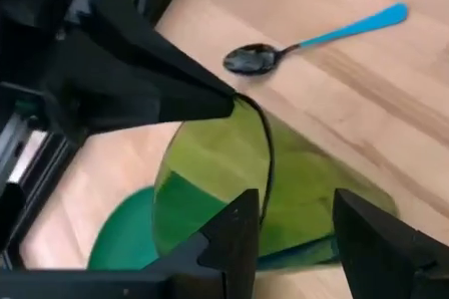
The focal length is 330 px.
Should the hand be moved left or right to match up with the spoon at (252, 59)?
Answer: left
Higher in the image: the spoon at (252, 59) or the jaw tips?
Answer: the spoon at (252, 59)
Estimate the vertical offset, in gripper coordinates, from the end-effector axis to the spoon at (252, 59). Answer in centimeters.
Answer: up: 2.8
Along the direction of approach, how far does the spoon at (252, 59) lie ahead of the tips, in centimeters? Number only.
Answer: 28.0
